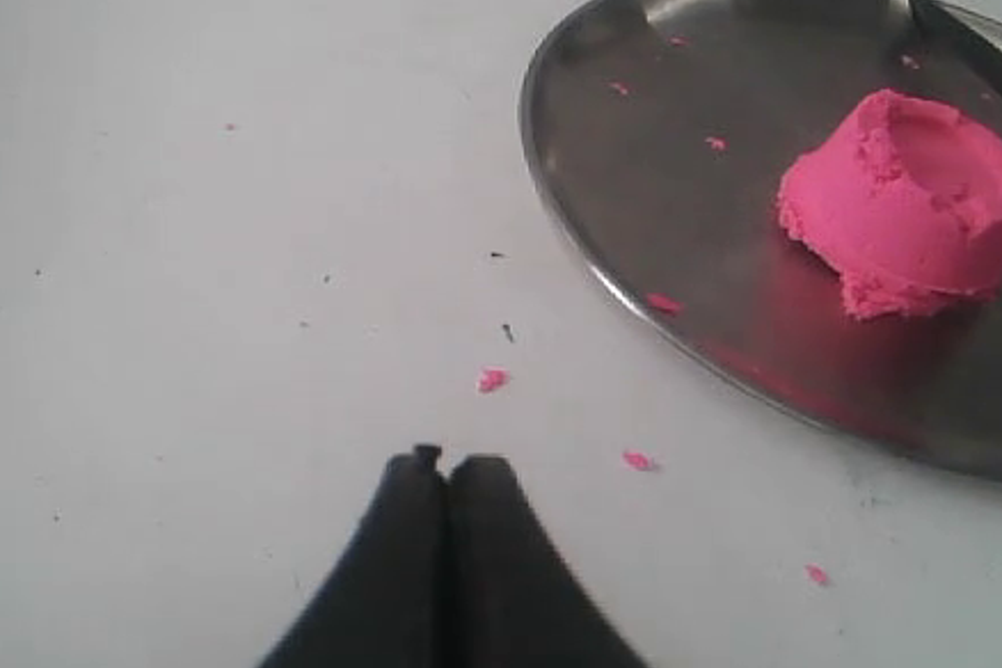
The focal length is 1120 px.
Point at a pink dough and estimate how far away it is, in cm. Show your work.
Pixel: (911, 197)
Edges: (837, 129), (991, 295)
Size in the image = √((991 - 837)² + (295 - 129)²) = 226 px
Actual size ≈ 6.8 cm
Depth = focal length × actual size / size in the image = 1120 × 6.8 / 226 = 33.7 cm
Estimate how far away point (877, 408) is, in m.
0.318
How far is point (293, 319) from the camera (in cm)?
31.3
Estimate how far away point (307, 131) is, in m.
0.381
